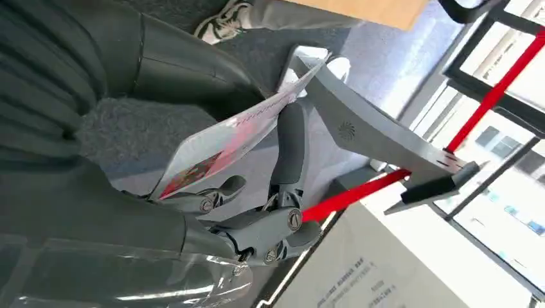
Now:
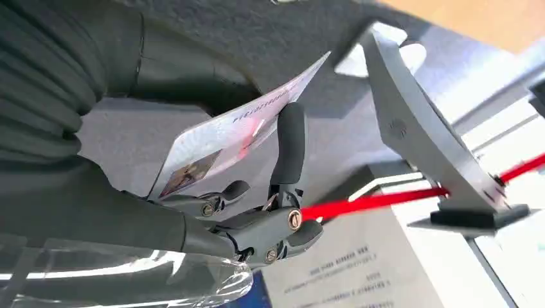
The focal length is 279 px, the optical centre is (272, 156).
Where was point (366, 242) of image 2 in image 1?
[359, 253]
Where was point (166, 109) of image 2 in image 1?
[123, 175]
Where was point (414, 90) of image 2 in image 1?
[350, 94]
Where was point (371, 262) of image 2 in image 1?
[370, 272]
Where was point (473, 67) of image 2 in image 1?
[393, 66]
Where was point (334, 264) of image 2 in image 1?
[337, 286]
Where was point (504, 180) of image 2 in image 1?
[451, 149]
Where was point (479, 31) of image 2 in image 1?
[371, 15]
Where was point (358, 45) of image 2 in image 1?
[289, 69]
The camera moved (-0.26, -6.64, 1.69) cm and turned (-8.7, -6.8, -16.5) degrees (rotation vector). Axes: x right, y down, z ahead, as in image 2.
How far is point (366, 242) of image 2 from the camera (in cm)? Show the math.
Same point in image 1: (359, 253)
Lens distortion: small
Without the rotation = (359, 253) rotated by (8.7, 6.8, 16.5) degrees = (366, 236)
Shift in y = 236 - 242 = -6 px, too small to triangulate
Depth by eye ≈ 321.8 cm
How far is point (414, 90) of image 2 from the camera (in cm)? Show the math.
Same point in image 1: (350, 94)
Lens distortion: small
Without the rotation = (350, 94) rotated by (8.7, 6.8, 16.5) degrees = (413, 77)
Shift in y = 77 - 90 = -13 px
Pixels from centre = 77 - 156 = -79 px
Depth = (focal length * move down - pixels from centre * move ahead) / shift = (279 * (-6.64) - (-79) * 1.69) / (-13) = (-1852.56 - (-133.51)) / (-13) = -1719.05 / (-13) = 132.2 cm
